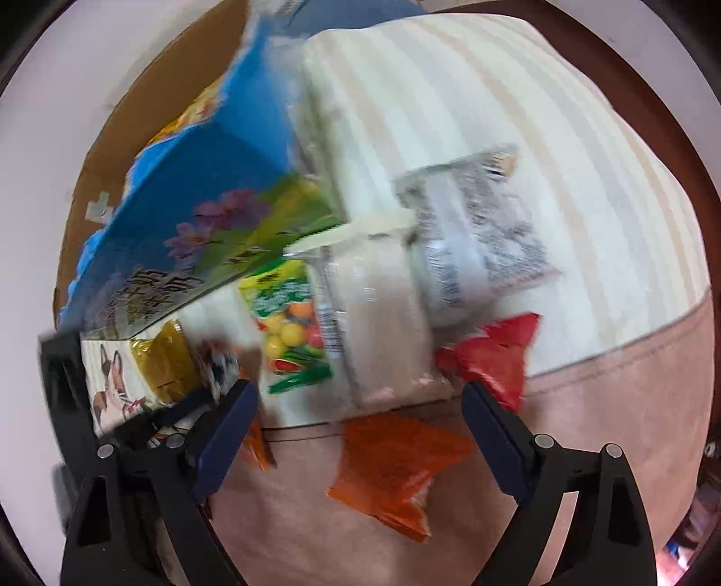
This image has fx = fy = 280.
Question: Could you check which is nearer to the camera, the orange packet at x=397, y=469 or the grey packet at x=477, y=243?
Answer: The grey packet

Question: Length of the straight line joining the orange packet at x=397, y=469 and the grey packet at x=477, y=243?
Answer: ~143 millimetres

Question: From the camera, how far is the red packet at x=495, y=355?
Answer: ~129 millimetres

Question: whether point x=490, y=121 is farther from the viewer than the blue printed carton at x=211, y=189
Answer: Yes

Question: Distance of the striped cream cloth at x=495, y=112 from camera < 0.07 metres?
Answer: No

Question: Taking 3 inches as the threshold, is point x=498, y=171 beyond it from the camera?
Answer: Yes

